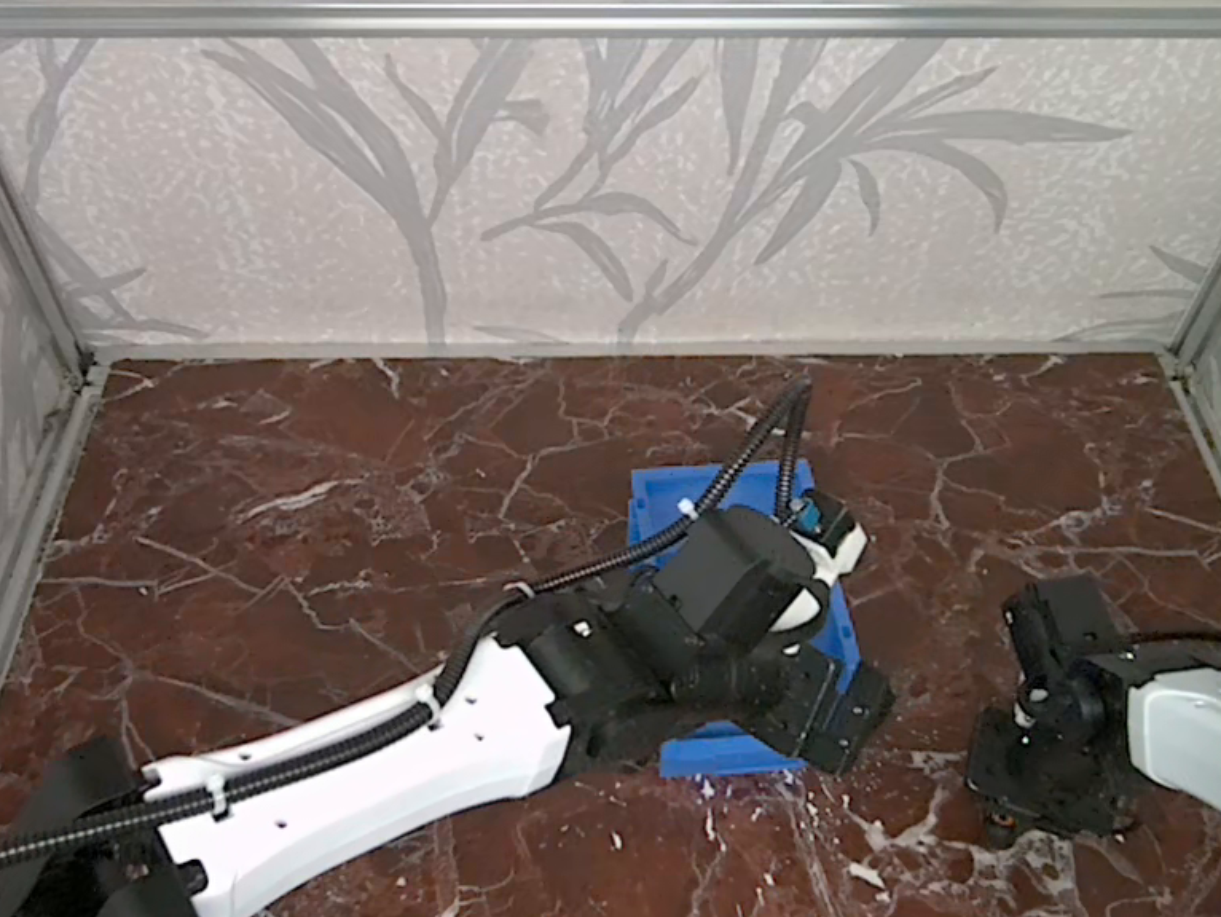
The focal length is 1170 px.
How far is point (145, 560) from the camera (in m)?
1.080
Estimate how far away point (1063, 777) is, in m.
0.766
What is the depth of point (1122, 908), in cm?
87.6
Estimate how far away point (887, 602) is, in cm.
105.0
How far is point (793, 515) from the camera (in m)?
0.673
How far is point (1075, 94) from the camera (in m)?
1.057
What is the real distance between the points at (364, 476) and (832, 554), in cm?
57.8
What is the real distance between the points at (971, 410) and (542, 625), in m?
0.760
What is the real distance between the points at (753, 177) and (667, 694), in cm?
67.6
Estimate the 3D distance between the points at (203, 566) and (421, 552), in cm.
19.8
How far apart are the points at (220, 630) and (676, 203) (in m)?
0.583
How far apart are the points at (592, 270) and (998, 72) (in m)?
0.422
